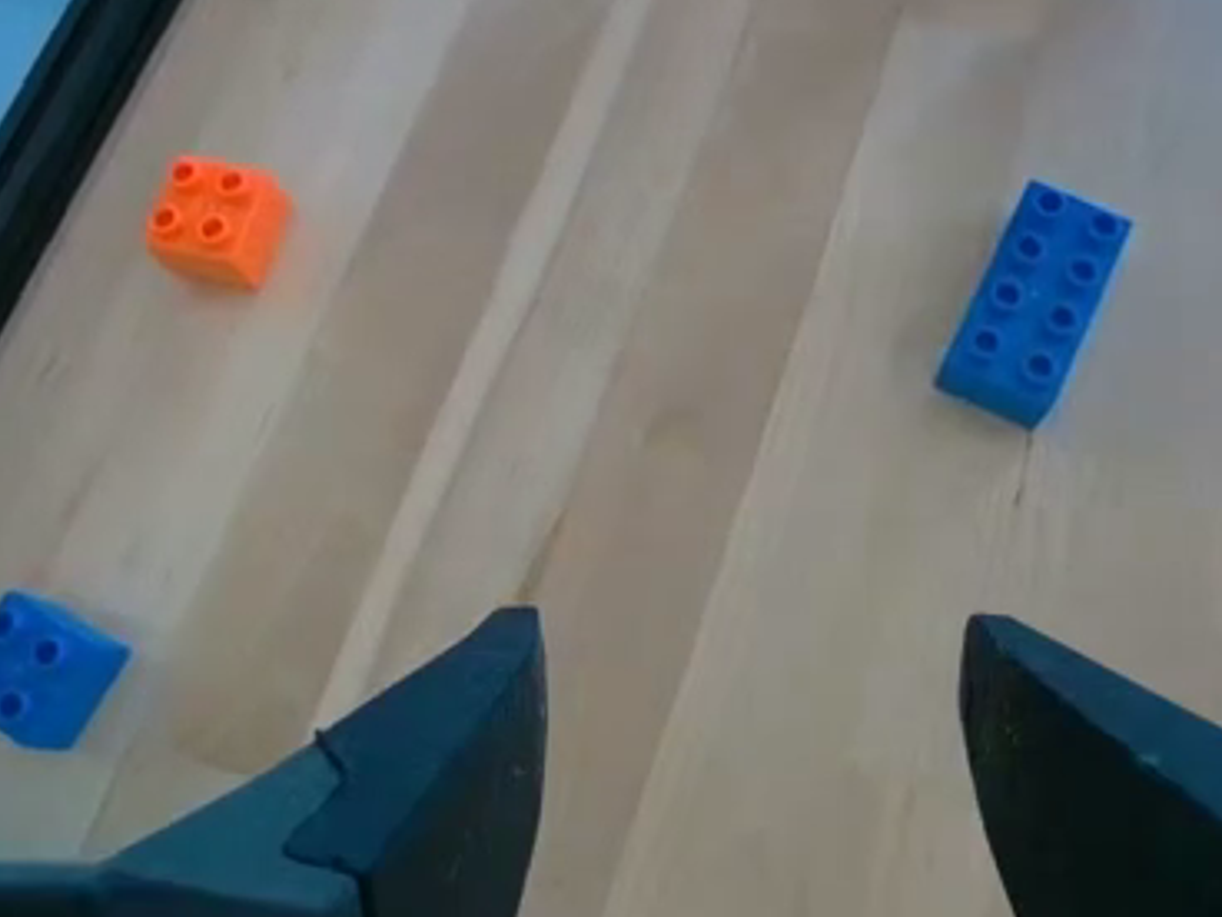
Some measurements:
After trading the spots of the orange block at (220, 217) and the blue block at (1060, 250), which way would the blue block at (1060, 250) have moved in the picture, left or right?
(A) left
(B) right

(A) left

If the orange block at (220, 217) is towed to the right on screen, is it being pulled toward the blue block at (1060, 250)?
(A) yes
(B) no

(A) yes

